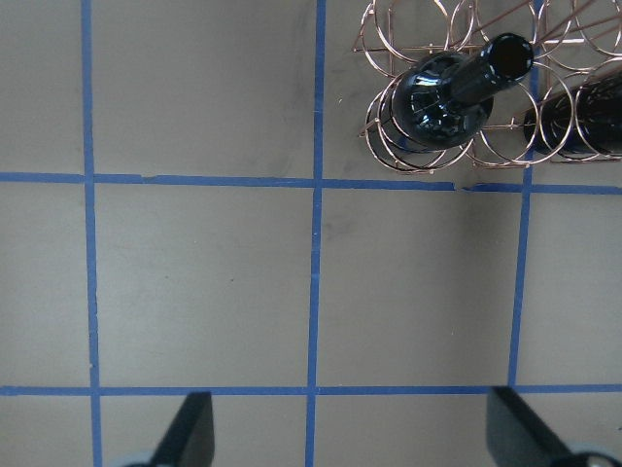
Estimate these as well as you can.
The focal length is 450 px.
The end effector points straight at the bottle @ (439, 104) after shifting 76 millimeters to the right and 134 millimeters up.
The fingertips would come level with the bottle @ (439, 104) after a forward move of 168 millimeters.
